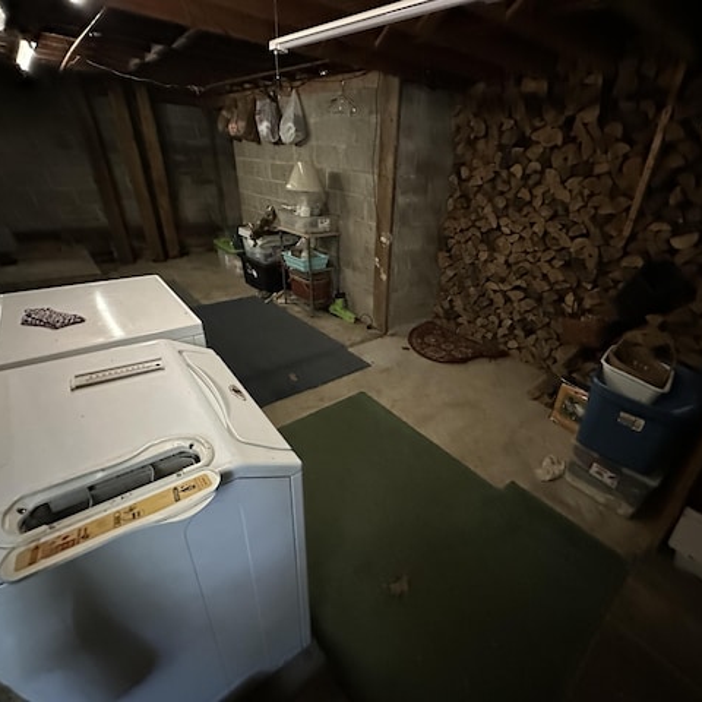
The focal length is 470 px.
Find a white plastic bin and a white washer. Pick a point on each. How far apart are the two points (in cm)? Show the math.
White plastic bin: at (632, 382), depth ~ 170.9 cm
White washer: at (100, 325), depth ~ 151.4 cm
Gap in the image plane ~ 183.9 cm
Depth gap = 170.9 - 151.4 = 19.5 cm
Total distance = sqrt(gap in the image plane**2 + depth gap**2) = sqrt(183.9**2 + 19.5**2) = 184.9 cm
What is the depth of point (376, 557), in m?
1.676
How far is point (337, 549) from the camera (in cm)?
169.8
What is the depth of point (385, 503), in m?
1.873
